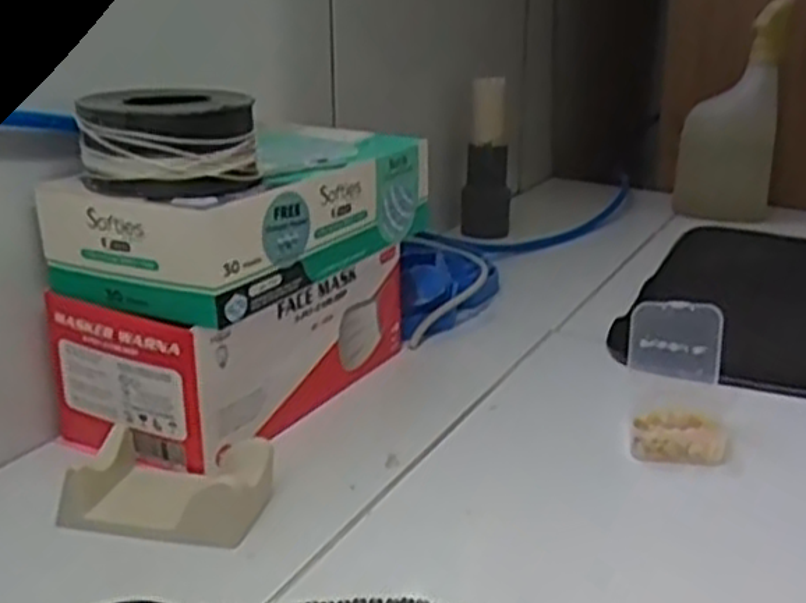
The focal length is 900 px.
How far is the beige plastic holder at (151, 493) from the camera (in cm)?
43.7
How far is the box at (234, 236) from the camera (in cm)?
52.3
